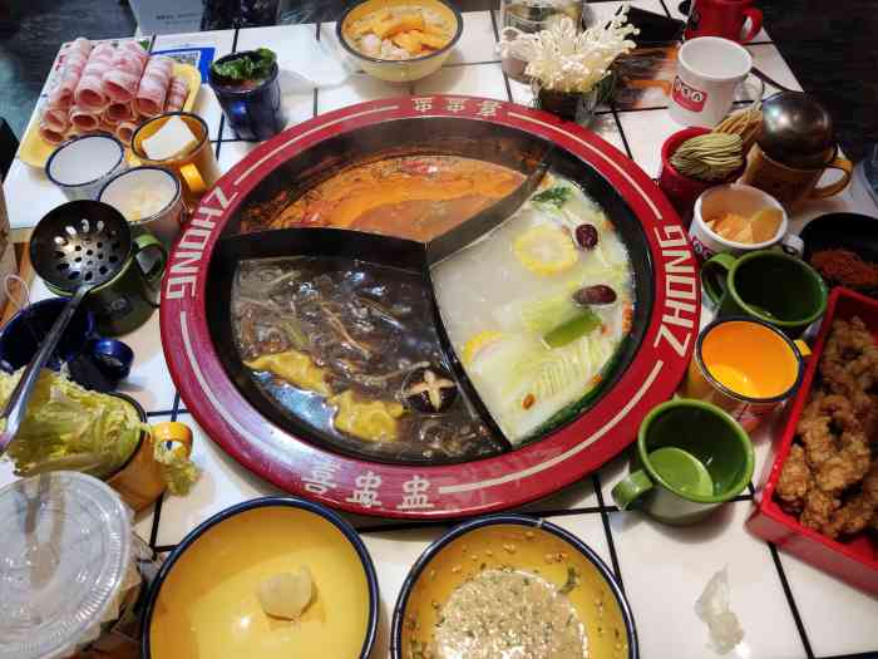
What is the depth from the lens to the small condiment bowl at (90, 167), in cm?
63.7
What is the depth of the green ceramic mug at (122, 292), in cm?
55.9
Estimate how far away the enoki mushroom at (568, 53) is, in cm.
62.4
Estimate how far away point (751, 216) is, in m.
0.531
